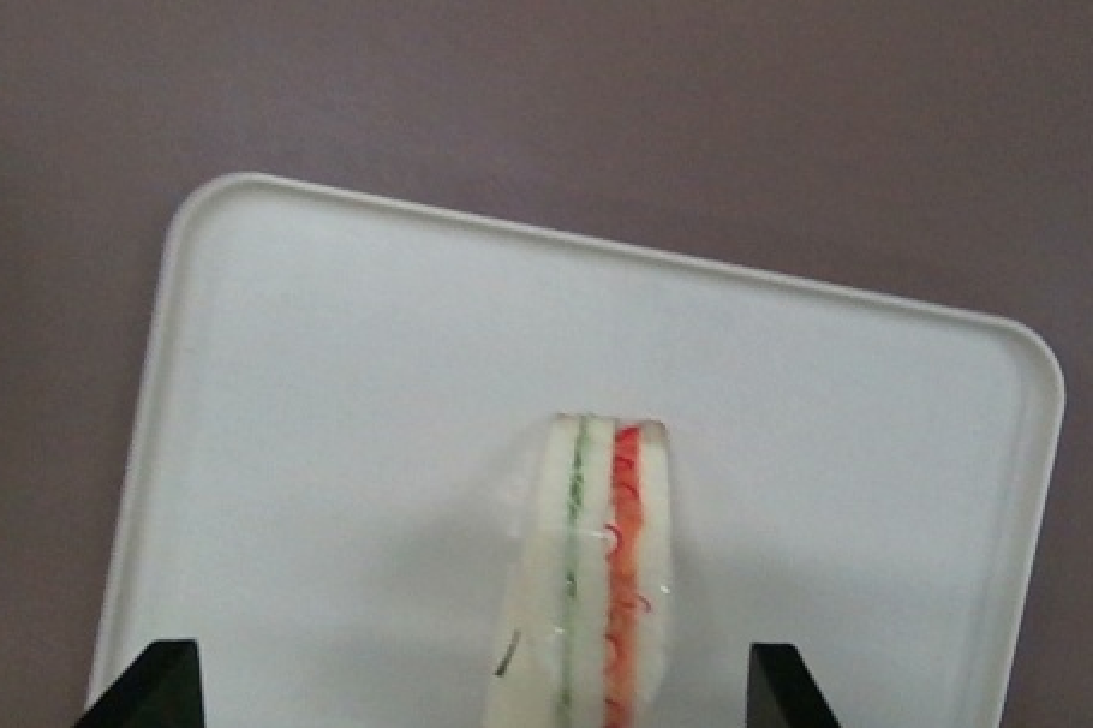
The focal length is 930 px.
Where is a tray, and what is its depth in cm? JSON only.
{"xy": [361, 364], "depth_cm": 38.6}
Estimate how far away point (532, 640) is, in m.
0.36
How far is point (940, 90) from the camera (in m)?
0.40
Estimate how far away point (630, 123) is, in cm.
39.0
